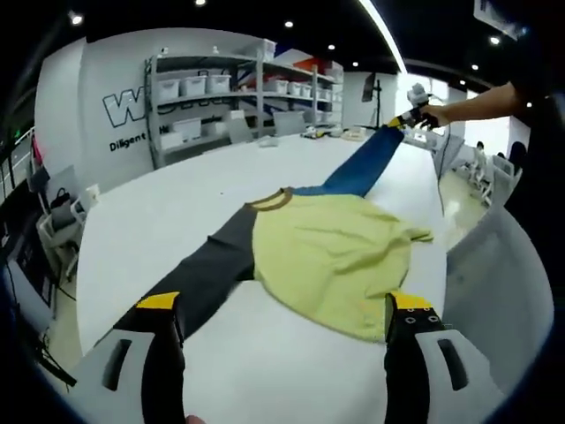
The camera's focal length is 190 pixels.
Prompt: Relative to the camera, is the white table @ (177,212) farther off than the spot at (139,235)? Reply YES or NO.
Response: YES

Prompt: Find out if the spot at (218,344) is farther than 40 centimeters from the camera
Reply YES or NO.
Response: NO

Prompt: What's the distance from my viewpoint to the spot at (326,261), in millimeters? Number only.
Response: 295

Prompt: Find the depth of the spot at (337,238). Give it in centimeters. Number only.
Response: 34.3

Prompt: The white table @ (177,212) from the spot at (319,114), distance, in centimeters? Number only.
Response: 416.2

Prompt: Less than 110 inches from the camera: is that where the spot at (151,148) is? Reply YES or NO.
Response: YES

